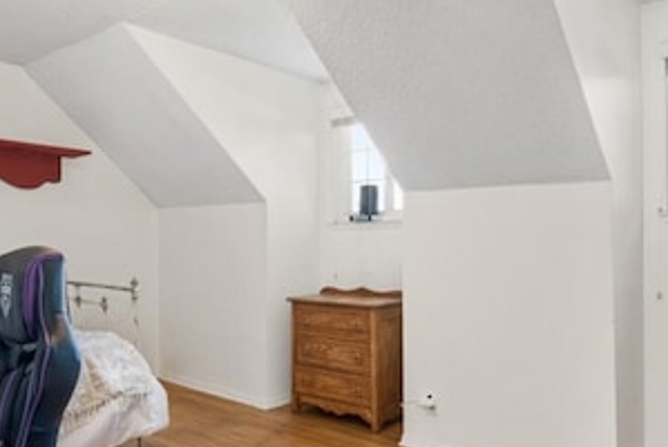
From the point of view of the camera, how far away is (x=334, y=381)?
3.83m

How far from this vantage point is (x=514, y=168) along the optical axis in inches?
120

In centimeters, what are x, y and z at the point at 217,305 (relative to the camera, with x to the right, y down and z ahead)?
(-95, 65, 453)

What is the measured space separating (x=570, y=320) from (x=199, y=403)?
2667 mm

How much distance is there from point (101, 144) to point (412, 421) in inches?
124

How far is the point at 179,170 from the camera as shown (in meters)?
4.40

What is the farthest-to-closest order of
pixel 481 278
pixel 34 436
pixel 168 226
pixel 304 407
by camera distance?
pixel 168 226
pixel 304 407
pixel 481 278
pixel 34 436

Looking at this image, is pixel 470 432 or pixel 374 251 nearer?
pixel 470 432

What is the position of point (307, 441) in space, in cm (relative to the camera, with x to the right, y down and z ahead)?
(-18, 133, 349)

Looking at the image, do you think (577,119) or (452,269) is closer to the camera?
(577,119)

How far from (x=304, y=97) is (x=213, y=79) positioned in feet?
3.06

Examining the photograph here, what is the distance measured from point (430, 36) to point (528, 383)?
1.80 meters

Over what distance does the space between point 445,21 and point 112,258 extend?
331cm

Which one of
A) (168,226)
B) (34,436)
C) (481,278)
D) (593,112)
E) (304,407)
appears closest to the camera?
(34,436)

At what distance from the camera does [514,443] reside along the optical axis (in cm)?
310

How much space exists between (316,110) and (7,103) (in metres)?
2.32

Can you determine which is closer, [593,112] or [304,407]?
[593,112]

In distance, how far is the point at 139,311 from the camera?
15.7 feet

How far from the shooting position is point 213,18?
337 cm

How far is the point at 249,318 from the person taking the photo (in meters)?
4.32

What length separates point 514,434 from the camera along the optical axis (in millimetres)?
3099

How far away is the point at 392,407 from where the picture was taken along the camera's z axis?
384cm

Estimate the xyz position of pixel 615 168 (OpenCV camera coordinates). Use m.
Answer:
(1.32, -0.25, 2.91)
